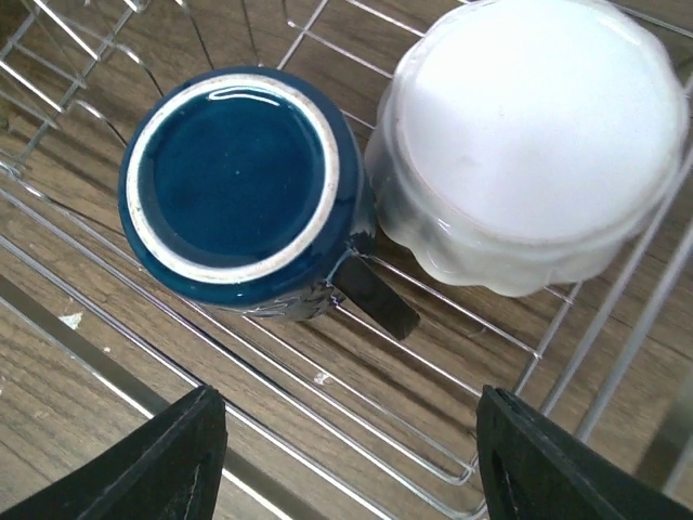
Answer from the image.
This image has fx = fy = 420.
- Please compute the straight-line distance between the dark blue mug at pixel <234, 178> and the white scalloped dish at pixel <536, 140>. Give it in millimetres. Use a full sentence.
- Measured point to point, the dark blue mug at pixel <234, 178> and the white scalloped dish at pixel <536, 140> are 117 mm apart.
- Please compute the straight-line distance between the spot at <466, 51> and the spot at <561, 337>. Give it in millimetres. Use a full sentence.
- Measured point to point, the spot at <466, 51> and the spot at <561, 337> are 149 mm apart.
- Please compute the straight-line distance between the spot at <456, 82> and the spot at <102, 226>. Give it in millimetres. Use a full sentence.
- Measured point to point, the spot at <456, 82> and the spot at <102, 226> are 225 mm apart.
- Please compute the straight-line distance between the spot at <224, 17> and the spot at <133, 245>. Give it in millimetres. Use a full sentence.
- Measured point to point, the spot at <224, 17> and the spot at <133, 245> are 213 mm apart.
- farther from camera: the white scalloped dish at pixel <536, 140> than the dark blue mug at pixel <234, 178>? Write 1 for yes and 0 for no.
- 1
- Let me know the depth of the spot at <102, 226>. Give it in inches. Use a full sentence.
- From the lens, the spot at <102, 226> is about 10 in away.
